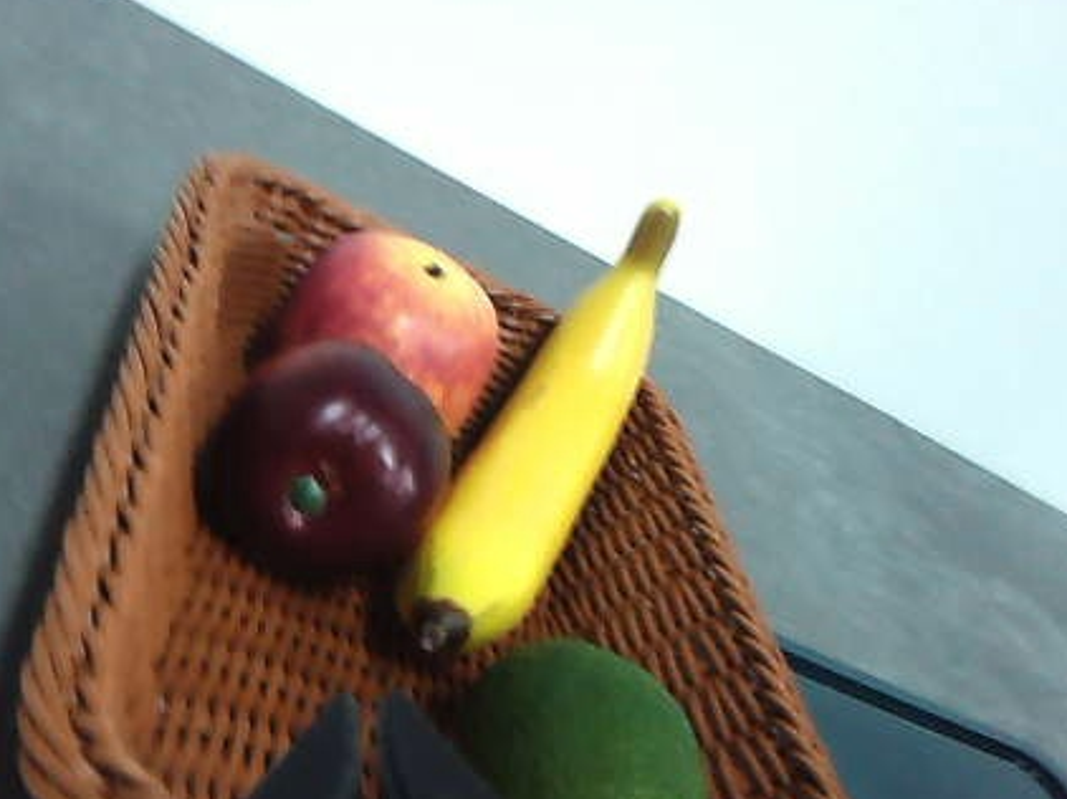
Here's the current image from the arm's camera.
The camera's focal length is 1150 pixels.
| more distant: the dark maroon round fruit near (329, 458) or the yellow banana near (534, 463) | The yellow banana. |
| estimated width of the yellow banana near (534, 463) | 3.8 cm. |
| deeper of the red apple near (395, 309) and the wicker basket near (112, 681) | The red apple. |
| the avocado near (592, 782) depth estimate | 24.2 cm. |
